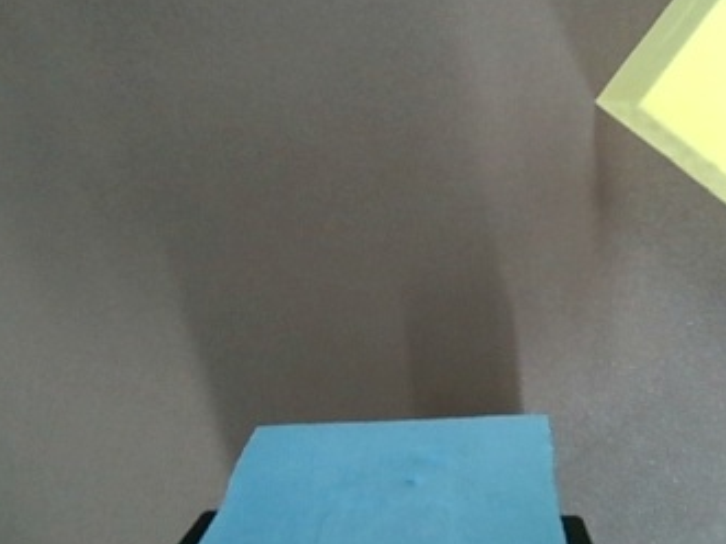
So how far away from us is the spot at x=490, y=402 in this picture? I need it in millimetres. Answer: 198 mm.
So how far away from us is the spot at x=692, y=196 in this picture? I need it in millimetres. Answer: 180 mm.
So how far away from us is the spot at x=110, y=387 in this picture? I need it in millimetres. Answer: 212 mm.
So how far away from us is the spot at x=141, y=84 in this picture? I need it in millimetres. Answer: 194 mm.
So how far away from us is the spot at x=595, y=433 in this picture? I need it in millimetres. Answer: 195 mm.
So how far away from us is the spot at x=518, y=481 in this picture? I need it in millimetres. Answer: 143 mm.
